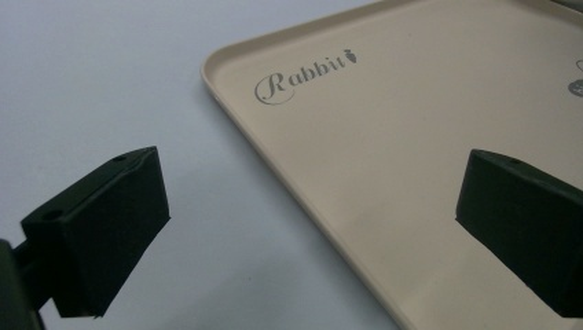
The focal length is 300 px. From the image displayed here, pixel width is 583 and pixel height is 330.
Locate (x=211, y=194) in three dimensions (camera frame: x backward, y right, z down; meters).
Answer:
(-0.163, -0.044, 0.016)

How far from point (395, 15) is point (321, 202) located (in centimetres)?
23.9

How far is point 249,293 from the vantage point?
0.435 ft

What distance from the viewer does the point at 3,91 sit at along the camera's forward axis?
20.0 cm

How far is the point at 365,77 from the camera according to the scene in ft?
0.770

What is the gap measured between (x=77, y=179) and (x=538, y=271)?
19.7cm

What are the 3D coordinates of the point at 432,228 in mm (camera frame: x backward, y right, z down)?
(-157, 75, 34)

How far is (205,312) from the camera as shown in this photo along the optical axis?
12.7 cm

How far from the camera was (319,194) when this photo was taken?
0.546ft

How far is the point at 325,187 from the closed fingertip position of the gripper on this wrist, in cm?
5.9

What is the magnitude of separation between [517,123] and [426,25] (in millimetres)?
139

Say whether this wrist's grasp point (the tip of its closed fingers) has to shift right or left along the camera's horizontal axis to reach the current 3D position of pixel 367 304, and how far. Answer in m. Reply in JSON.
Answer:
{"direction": "right", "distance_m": 0.024}

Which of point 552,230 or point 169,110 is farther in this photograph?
point 169,110

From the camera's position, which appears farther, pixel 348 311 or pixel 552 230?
pixel 348 311

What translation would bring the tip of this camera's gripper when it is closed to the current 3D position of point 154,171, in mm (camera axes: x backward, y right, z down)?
(28, -48, 0)

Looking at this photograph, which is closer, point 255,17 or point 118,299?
point 118,299

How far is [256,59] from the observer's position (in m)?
0.240

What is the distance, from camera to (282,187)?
16.9 centimetres

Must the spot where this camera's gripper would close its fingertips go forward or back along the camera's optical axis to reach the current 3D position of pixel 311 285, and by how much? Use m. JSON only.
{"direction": "forward", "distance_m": 0.025}

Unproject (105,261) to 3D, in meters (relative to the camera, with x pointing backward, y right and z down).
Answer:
(-0.064, -0.040, 0.021)

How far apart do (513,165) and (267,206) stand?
11.2 cm

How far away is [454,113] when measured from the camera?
21.6cm

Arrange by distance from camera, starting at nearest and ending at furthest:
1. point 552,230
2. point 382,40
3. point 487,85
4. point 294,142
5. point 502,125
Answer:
point 552,230
point 294,142
point 502,125
point 487,85
point 382,40

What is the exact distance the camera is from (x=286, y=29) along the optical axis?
0.834 feet

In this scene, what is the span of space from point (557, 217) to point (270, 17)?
286 mm

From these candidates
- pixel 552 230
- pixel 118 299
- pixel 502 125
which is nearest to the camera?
pixel 552 230
